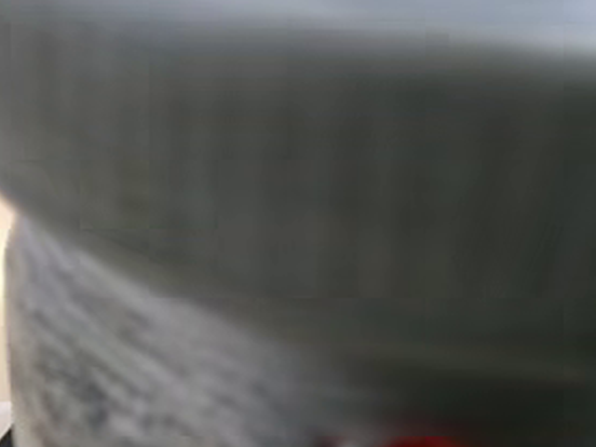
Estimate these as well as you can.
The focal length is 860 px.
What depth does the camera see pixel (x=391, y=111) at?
Approximately 73 mm.

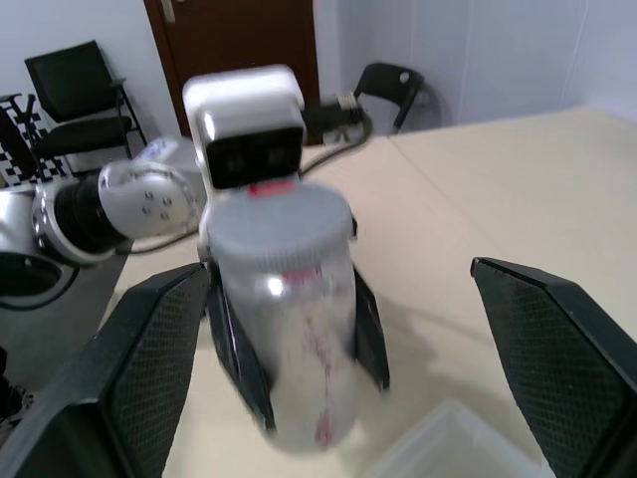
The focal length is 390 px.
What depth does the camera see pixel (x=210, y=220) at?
Approximately 139 mm.

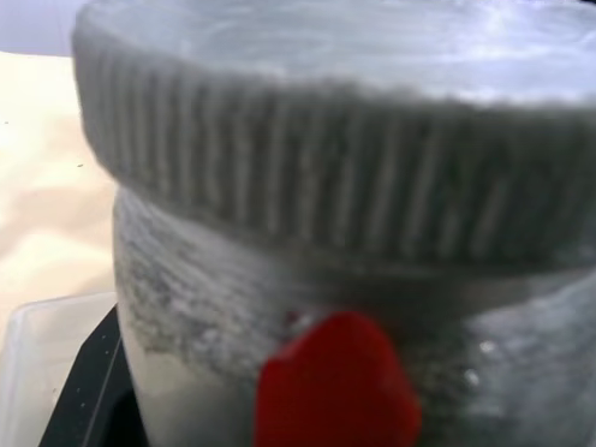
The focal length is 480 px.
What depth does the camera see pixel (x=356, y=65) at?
Approximately 49 mm.

